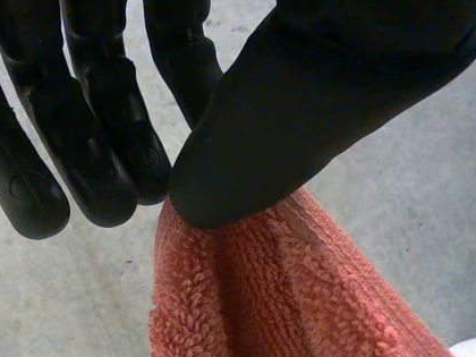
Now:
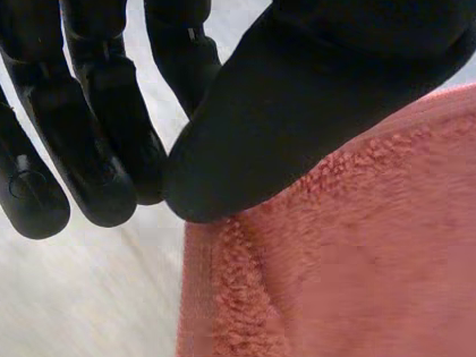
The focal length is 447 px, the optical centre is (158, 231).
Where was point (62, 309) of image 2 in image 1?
out of view
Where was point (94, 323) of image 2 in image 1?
out of view
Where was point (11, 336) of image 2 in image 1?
out of view
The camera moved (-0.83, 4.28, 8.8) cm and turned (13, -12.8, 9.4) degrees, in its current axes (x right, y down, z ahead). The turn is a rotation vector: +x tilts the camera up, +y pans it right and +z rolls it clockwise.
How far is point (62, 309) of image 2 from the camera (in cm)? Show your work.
In image 1: out of view, so can't triangulate
Estimated depth ≈ 68.9 cm
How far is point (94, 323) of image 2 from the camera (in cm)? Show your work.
In image 1: out of view, so can't triangulate
Estimated depth ≈ 67.7 cm
